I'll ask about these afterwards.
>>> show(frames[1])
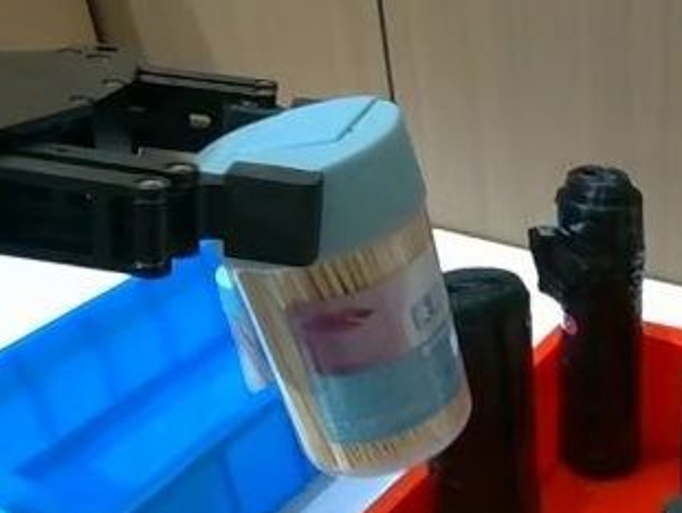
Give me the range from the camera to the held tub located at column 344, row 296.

7.5 inches

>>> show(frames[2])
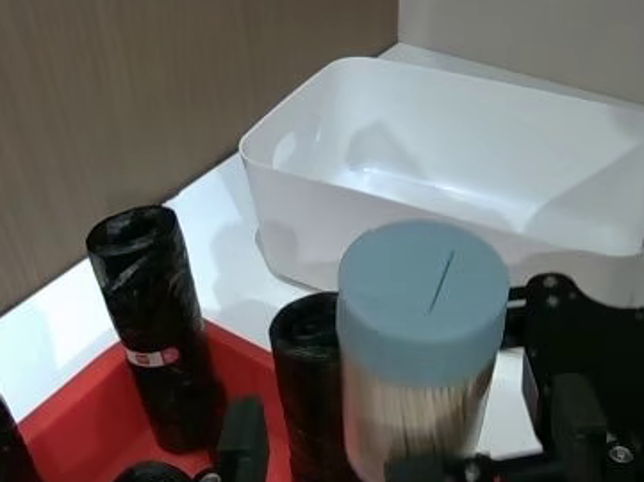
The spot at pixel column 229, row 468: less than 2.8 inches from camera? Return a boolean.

false

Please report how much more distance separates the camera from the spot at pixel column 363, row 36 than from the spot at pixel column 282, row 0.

5.8 inches

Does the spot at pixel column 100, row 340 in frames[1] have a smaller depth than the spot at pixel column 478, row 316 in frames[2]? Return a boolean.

false

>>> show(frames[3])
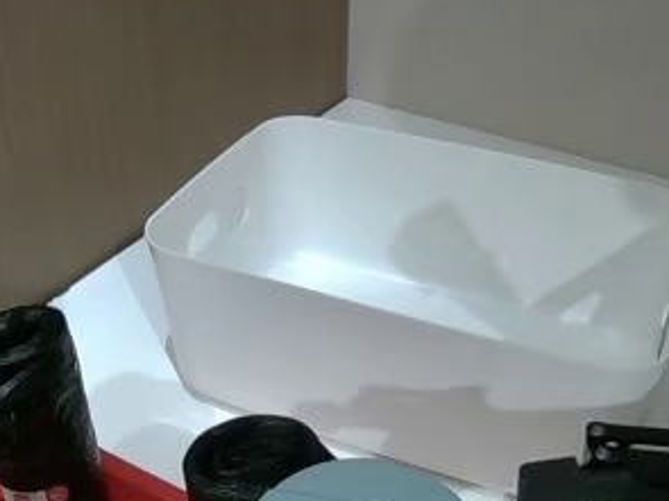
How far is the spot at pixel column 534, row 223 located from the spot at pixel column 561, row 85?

10.3 inches

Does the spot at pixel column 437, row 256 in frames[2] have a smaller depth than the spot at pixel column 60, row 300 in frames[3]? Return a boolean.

true

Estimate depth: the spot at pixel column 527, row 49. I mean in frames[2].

32.3 inches

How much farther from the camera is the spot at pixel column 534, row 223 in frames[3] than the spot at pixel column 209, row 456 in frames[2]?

6.2 inches

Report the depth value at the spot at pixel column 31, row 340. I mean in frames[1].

20.4 inches

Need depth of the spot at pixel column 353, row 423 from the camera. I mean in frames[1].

8.1 inches

